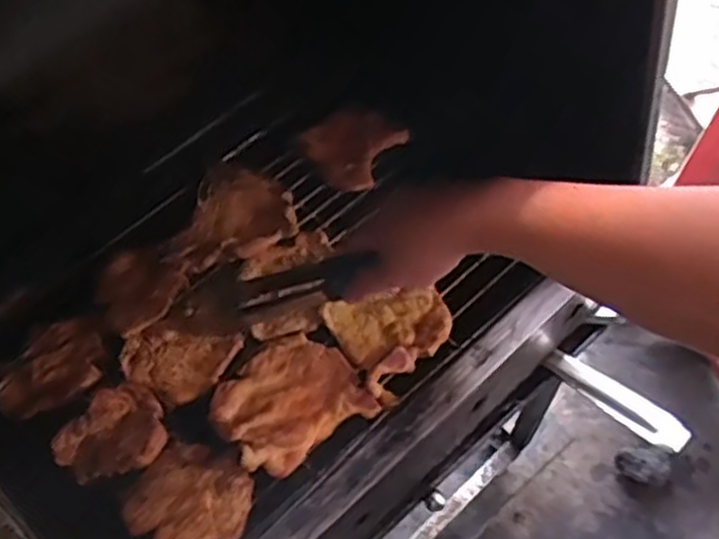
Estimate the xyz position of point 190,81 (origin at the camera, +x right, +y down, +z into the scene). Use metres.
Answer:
(-0.172, -0.191, 0.778)

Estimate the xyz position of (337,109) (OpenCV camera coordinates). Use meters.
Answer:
(-0.025, -0.175, 0.843)

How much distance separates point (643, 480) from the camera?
4.940ft

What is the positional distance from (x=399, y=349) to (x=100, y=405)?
0.271 m

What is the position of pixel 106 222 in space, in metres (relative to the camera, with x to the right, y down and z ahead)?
(-0.251, -0.047, 0.753)

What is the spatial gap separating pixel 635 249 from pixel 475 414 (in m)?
0.354

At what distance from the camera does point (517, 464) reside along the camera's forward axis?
4.692 feet

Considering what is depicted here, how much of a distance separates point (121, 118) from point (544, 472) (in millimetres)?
1121

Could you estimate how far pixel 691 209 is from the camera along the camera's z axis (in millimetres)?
434

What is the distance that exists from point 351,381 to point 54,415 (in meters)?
0.266

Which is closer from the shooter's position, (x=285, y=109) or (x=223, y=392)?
(x=223, y=392)

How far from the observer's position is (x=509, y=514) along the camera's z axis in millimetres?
1488

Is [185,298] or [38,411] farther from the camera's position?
[185,298]

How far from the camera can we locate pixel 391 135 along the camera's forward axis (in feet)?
2.749

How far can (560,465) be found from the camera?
4.987 feet

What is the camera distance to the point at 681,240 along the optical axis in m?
0.432

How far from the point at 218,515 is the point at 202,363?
0.468 ft

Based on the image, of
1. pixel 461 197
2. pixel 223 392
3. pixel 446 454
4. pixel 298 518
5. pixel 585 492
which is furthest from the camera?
pixel 585 492

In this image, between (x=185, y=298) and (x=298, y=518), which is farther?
(x=185, y=298)

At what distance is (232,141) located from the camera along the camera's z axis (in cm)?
82.6

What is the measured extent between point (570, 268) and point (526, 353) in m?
0.357

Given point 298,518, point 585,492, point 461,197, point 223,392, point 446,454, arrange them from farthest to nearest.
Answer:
point 585,492, point 446,454, point 223,392, point 298,518, point 461,197

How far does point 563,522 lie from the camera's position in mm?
1495
